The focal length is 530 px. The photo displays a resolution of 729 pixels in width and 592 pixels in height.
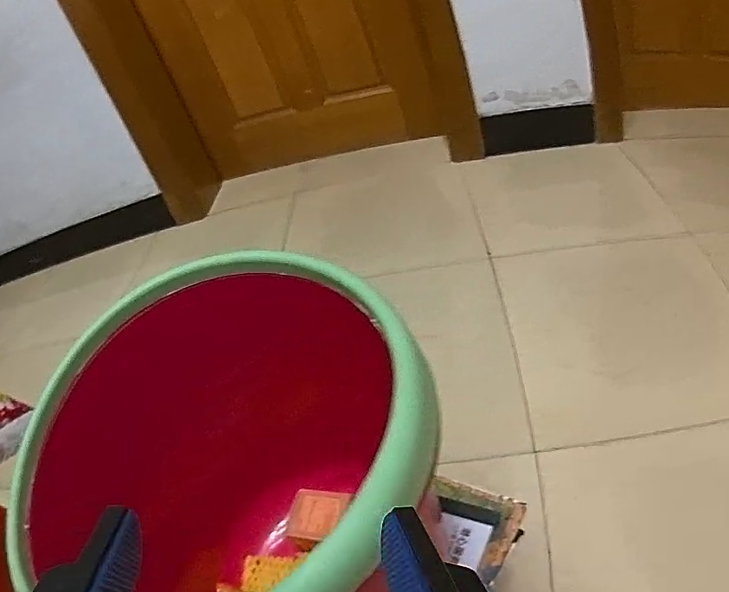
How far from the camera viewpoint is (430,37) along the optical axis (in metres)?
1.299

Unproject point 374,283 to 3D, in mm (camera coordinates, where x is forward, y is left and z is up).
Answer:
(1188, -21, 29)

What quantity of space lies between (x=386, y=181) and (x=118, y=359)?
4.194ft

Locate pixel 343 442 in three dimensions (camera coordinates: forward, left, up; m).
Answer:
(0.413, 0.015, -0.116)

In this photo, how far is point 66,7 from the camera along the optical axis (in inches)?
46.42

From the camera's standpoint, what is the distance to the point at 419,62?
155.3 cm

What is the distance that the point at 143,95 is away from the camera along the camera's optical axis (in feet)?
4.667

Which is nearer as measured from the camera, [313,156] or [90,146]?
[90,146]

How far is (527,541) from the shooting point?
2.170ft

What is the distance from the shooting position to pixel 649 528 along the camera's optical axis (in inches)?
24.64

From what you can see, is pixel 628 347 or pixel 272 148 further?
pixel 272 148

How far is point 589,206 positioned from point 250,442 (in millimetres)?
1098

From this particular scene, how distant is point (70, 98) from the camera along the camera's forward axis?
137.8 cm

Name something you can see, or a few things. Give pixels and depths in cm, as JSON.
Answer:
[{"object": "orange box", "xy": [322, 512], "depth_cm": 40.4}, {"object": "bin", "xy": [399, 359], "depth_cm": 22.6}]

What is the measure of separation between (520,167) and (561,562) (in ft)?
3.540

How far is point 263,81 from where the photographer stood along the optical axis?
160.3cm

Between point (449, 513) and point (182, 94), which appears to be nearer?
point (449, 513)

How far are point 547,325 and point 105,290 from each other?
124.3cm
